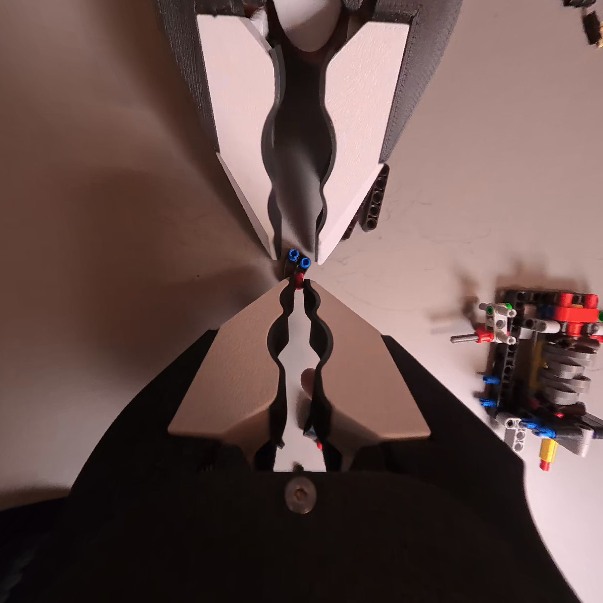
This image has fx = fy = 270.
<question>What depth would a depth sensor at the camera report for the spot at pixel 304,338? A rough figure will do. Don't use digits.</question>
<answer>seven inches</answer>
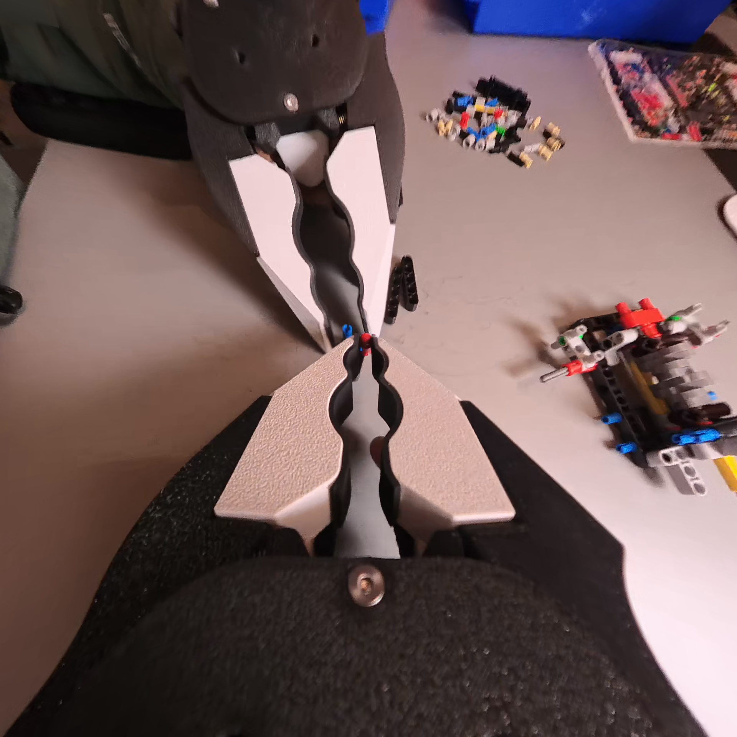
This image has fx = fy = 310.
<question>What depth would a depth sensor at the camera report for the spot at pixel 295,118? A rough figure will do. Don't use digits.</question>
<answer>five inches</answer>
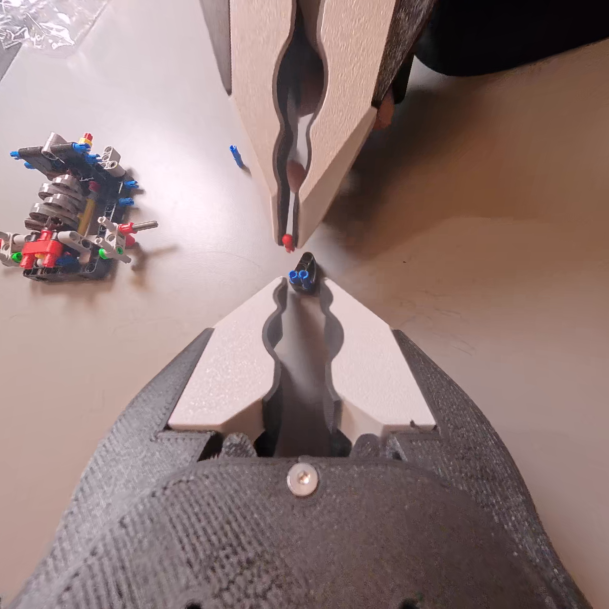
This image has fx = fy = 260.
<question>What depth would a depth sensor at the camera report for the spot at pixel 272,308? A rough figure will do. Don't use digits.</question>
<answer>four inches</answer>
